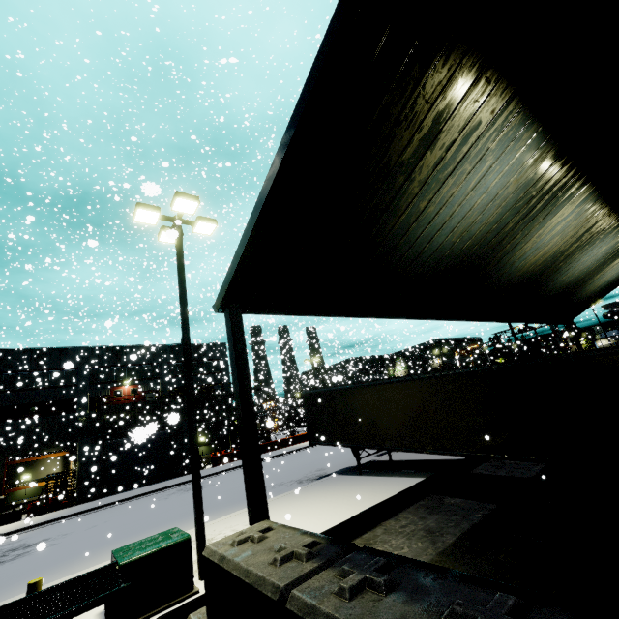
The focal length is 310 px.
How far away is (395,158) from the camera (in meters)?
5.16

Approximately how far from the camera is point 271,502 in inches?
493

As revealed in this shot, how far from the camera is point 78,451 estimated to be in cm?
2495

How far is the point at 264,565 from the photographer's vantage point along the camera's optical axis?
3.04 metres

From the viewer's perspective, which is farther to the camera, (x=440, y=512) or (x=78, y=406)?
(x=78, y=406)

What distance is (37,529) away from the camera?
1886 centimetres

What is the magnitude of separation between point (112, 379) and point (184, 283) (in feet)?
108

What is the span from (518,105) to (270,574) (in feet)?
25.2

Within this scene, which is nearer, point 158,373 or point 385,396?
point 385,396

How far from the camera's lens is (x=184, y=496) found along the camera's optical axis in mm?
19500

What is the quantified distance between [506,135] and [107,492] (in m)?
33.3

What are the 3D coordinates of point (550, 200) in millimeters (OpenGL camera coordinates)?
(6408, 2889, -8219)

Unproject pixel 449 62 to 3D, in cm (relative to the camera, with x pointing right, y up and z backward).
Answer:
(196, 347, -435)

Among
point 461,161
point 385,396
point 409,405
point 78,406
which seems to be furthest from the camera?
point 78,406

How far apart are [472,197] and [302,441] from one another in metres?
35.5

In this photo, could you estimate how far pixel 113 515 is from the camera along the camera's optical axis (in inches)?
723

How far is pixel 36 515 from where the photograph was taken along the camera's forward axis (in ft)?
74.7

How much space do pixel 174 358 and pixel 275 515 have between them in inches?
1311

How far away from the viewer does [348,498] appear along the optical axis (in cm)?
1084

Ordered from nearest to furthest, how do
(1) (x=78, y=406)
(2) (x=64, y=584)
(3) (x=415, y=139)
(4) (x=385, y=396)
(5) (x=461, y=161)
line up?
(2) (x=64, y=584) → (3) (x=415, y=139) → (5) (x=461, y=161) → (4) (x=385, y=396) → (1) (x=78, y=406)

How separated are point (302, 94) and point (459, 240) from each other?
18.2ft

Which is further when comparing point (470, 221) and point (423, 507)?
point (423, 507)

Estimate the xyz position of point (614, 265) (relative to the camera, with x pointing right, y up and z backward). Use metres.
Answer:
(14.99, 2.16, -15.20)
